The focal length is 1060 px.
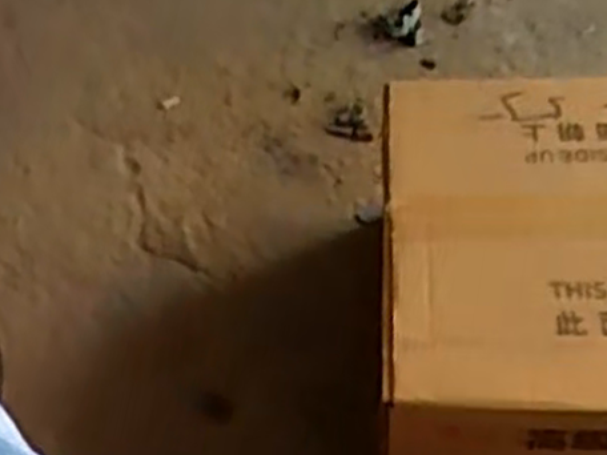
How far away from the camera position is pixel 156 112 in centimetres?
114.9

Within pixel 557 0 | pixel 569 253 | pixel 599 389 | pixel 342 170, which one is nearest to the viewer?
pixel 599 389

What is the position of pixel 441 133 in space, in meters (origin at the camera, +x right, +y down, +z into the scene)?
(0.107, -0.073, 0.820)

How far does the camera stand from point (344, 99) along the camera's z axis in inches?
43.54

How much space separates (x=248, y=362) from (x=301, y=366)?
4.8 centimetres

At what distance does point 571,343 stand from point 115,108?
0.670 metres

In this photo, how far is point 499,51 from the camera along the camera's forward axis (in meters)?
1.111

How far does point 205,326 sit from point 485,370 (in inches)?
12.68

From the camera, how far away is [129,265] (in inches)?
38.84

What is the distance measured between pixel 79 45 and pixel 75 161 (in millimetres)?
221

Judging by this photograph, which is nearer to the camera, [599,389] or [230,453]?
[599,389]

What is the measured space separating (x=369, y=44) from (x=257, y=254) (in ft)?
0.972

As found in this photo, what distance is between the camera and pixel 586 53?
1093 millimetres

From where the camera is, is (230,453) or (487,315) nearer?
(487,315)

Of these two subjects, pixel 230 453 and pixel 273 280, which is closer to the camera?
pixel 230 453

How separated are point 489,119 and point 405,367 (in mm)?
240

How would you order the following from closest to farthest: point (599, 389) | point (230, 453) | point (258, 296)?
point (599, 389) → point (230, 453) → point (258, 296)

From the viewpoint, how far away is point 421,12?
114.5 cm

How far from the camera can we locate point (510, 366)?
26.96 inches

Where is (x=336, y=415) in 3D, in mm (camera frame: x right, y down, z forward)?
(26, 149, 841)

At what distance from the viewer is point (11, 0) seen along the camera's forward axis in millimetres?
1288

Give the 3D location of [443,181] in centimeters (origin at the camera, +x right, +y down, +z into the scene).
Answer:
(10.5, -3.4, 79.1)

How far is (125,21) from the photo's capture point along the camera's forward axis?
1234 millimetres
